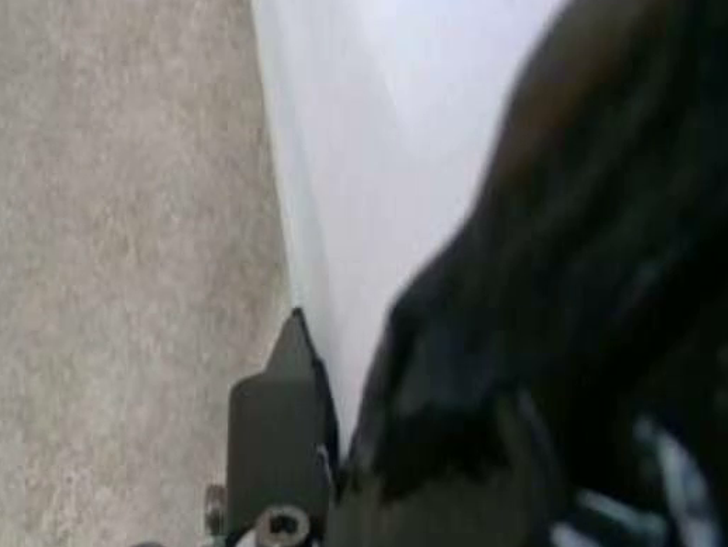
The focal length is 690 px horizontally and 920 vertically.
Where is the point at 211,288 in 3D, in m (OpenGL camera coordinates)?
(-0.094, -0.007, -0.415)

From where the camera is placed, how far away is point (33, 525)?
342mm

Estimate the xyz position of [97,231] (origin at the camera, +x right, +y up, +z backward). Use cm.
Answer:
(-14.7, 1.8, -36.4)

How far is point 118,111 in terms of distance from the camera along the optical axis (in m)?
0.37

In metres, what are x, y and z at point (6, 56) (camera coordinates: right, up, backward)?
(-0.180, 0.083, -0.331)

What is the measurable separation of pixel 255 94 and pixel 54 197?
0.452 feet

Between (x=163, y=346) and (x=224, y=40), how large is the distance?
0.14m

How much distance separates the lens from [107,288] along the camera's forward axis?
14.50 inches

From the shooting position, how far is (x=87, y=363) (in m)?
0.36

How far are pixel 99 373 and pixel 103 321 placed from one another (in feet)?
0.07

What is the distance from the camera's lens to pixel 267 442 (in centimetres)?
11.2

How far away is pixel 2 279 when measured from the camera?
0.33 meters

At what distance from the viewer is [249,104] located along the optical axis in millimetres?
431

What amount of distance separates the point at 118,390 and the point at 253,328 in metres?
0.10

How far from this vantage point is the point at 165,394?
39.5 centimetres

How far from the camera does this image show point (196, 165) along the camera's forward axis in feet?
1.33
